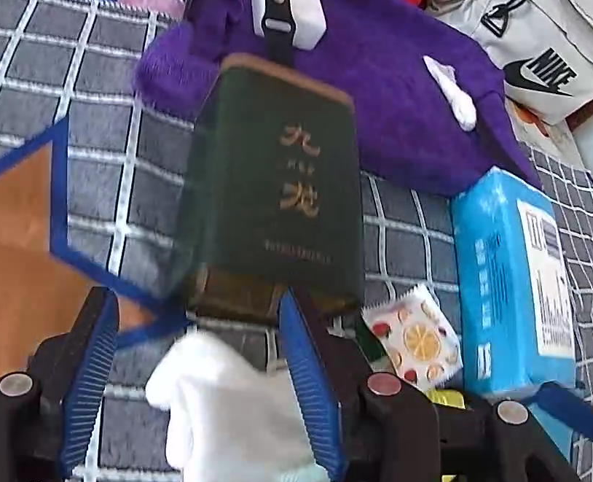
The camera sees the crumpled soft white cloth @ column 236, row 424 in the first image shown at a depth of 15.0 cm.
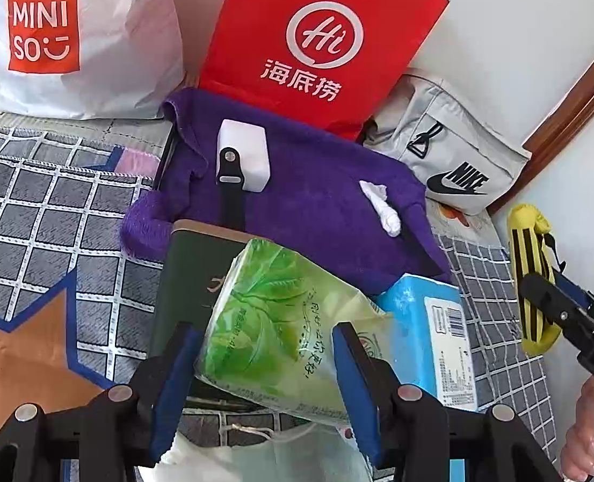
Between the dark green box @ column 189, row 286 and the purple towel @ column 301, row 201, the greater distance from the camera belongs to the purple towel.
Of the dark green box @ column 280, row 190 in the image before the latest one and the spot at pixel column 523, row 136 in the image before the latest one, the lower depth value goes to the dark green box @ column 280, row 190 in the image before the latest one.
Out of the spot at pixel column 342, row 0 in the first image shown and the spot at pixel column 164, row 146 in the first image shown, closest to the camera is the spot at pixel column 164, row 146 in the first image shown.
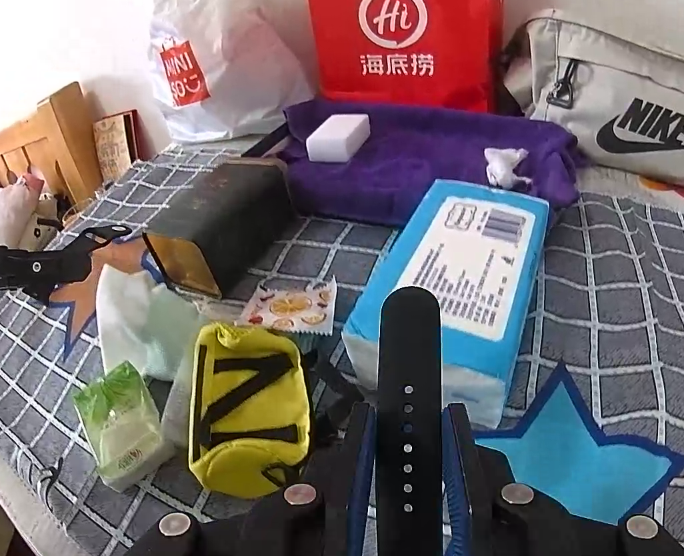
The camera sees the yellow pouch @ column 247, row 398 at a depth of 22.5 cm.
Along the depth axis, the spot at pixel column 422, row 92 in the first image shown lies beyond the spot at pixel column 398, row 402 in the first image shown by 31.7 cm.
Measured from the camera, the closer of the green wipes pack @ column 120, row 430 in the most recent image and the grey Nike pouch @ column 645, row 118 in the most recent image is the green wipes pack.
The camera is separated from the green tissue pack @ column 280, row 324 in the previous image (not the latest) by 11.2 cm.
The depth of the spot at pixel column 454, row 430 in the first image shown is 7.9 cm.
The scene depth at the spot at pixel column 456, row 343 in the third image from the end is 26.8 cm.
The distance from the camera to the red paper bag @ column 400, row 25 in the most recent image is 42.1 cm.
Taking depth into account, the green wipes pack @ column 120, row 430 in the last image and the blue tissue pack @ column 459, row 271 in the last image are 23.0 cm apart.
